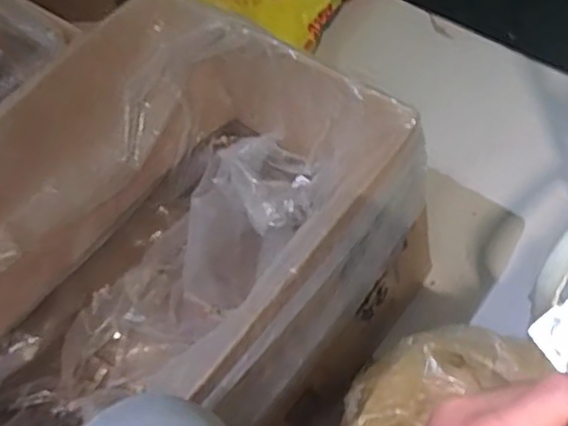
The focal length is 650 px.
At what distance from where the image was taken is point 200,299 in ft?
3.148

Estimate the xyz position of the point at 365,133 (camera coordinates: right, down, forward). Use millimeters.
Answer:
(83, -78, 650)

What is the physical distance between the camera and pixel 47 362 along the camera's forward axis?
2.807 feet

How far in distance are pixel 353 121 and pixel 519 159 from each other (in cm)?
39.6

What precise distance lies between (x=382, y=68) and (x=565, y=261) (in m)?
0.633

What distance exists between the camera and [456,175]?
0.938 meters

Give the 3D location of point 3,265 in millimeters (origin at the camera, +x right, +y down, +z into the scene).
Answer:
(-272, 57, 740)

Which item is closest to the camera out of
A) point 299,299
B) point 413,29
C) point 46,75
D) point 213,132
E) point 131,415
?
point 131,415

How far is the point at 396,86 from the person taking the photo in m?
1.028

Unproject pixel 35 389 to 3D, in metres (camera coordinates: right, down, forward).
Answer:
(-0.274, 0.206, 0.822)

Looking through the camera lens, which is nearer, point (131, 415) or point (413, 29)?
point (131, 415)

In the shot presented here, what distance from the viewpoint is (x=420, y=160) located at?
62.9cm

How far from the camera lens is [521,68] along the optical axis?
0.997 m

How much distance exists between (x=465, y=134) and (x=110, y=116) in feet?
1.570

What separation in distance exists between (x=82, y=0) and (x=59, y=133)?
0.626m

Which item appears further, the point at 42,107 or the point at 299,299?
the point at 42,107

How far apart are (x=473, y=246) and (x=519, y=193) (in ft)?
0.366

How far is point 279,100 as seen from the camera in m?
0.755

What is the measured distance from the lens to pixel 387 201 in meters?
0.603

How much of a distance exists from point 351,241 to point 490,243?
0.387 metres

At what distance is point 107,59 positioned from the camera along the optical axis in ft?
2.496

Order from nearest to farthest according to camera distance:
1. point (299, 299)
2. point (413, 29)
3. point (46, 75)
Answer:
point (299, 299) → point (46, 75) → point (413, 29)

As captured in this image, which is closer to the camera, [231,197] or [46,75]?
[46,75]
